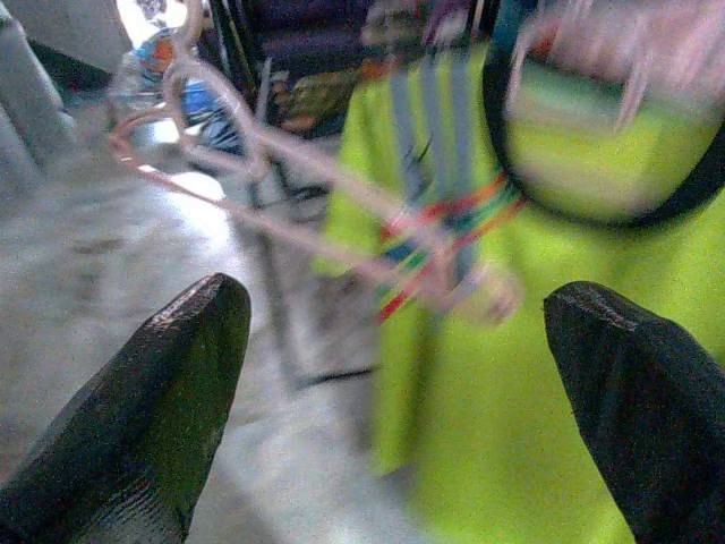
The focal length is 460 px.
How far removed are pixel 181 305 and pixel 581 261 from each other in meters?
0.298

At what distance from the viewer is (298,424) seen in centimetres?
89.4

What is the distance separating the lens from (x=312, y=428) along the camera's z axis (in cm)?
88.5

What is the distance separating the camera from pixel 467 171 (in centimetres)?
34.0

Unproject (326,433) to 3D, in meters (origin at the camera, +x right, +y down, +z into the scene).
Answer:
(-0.068, 0.318, 0.875)

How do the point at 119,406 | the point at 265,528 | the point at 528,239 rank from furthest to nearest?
the point at 265,528
the point at 528,239
the point at 119,406

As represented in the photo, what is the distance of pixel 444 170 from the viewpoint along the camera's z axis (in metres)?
0.356

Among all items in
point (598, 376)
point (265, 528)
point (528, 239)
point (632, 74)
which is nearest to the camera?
point (598, 376)

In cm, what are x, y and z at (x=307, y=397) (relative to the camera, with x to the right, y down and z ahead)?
(-11.2, 26.5, 93.4)

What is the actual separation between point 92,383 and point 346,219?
401 millimetres

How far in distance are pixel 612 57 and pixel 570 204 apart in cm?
9.1

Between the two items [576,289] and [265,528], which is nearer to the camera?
[576,289]

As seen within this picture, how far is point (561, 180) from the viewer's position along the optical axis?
0.301 metres

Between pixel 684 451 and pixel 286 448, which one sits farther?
pixel 286 448

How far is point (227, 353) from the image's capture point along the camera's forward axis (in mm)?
87

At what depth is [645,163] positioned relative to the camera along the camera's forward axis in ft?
0.868

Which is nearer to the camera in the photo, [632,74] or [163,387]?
[163,387]

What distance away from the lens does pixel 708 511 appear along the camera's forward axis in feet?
0.203

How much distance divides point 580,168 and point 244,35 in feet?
2.877

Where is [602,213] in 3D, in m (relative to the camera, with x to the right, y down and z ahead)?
(0.153, -0.034, 0.293)

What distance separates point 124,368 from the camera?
0.217 feet

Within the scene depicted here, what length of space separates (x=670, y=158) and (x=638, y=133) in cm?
2.2
